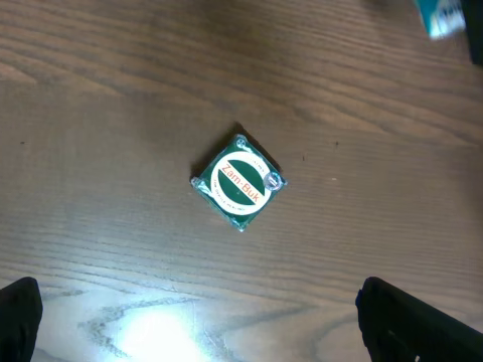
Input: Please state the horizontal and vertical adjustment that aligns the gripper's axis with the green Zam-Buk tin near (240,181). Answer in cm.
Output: The in-plane displacement from the gripper axis to the green Zam-Buk tin near (240,181) amounts to 3.8 cm right and 5.5 cm down.
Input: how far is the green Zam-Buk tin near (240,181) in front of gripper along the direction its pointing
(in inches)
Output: Only counting the approach direction, the green Zam-Buk tin near (240,181) is forward of the fingertip plane by 7.5 in.
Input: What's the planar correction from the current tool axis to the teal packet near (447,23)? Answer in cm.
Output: The alignment correction needed for the teal packet near (447,23) in gripper coordinates is 19.0 cm right and 7.2 cm up.
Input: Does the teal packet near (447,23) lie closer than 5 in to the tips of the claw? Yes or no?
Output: No.
